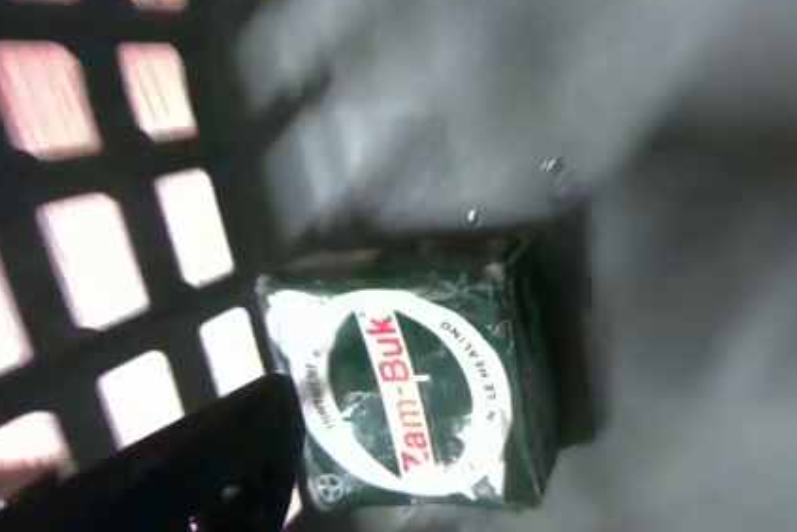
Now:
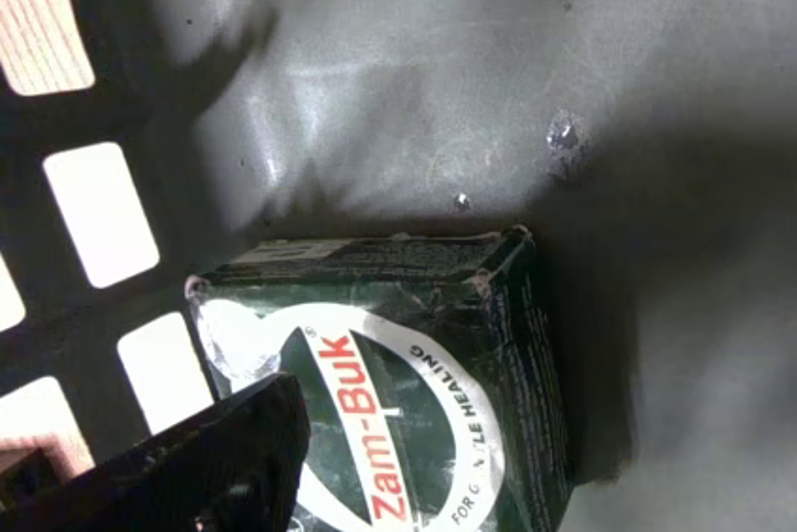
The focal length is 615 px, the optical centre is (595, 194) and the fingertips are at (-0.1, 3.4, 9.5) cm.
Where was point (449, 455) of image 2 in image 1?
[467, 411]
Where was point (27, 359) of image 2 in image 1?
[143, 338]
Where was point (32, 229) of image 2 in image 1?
[147, 236]
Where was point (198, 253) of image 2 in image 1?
[260, 261]
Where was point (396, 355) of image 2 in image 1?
[429, 330]
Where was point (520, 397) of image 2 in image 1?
[524, 362]
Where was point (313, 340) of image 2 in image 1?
[363, 321]
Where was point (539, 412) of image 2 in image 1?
[537, 378]
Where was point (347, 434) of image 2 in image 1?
[384, 400]
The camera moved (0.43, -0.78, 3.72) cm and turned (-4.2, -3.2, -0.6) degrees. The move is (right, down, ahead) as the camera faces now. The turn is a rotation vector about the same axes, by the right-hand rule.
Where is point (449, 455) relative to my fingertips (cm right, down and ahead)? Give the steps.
Same point in image 1: (467, 411)
Lens distortion: small
Corrected for the turn = (467, 411) rotated by (4.2, 3.2, 0.6) degrees = (503, 359)
Disparity in y = 359 − 455 = -96 px
Pixels from centre = 359 − 194 = 165 px
Depth = (focal length × move down − pixels from centre × move ahead) ÷ disparity = (615 × (-0.78) − 165 × 3.72) ÷ (-96) = (-479.7 − 613.8) ÷ (-96) = -1093.5 ÷ (-96) = 11.4 cm
Right of the camera = (x − centre x) × depth ÷ focal length = (449 − 595) × 11.4 ÷ 615 = -2.7 cm
Down from the camera = (y − centre y) × depth ÷ focal length = (455 − 194) × 11.4 ÷ 615 = 4.8 cm
From the fingertips = (right, down, depth) − fingertips = (-2.7, 4.8, 11.4) − (-0.1, 3.4, 9.5) = (-2.6, 1.4, 1.9) cm
Between the fingers? no
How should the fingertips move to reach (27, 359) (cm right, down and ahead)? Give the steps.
Same point in image 1: (143, 338)
Lens distortion: small
Corrected for the turn = (143, 338) rotated by (4.2, 3.2, 0.6) degrees = (198, 282)
Disparity in x = 198 − 27 = 171 px
Pixels from centre = 198 − 595 = -397 px
Depth = (focal length × move right − pixels from centre × move ahead) ÷ disparity = (615 × 0.43 − (-397) × 3.72) ÷ 171 = (264.45 − (-1476.84)) ÷ 171 = 1741.29 ÷ 171 = 10.2 cm
Right of the camera ≈ -9.6 cm
Down from the camera ≈ 2.8 cm
From the fingertips = (right, down, depth) − fingertips = (-9.6, 2.8, 10.2) − (-0.1, 3.4, 9.5) = (-9.5, -0.6, 0.7) cm
Between the fingers? no
